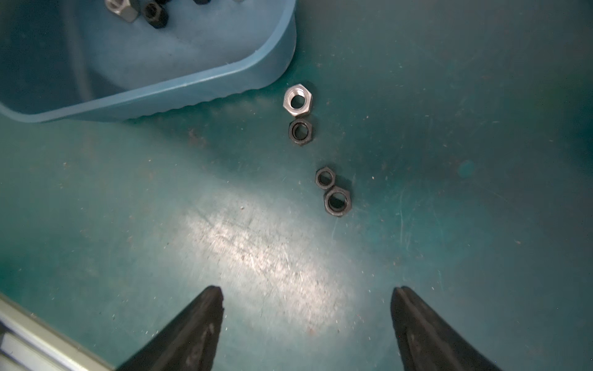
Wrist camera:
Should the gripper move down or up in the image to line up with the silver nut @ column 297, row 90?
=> Up.
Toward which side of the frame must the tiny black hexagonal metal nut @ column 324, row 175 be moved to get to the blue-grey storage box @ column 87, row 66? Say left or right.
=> Left.
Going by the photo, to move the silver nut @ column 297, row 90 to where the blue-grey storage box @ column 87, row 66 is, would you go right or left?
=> Left.
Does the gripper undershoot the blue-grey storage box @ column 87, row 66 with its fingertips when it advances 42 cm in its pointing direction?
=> No.
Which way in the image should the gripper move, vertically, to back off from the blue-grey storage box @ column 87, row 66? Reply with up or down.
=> Down.
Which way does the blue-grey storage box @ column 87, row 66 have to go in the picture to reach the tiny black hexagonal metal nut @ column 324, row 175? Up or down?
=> Down.
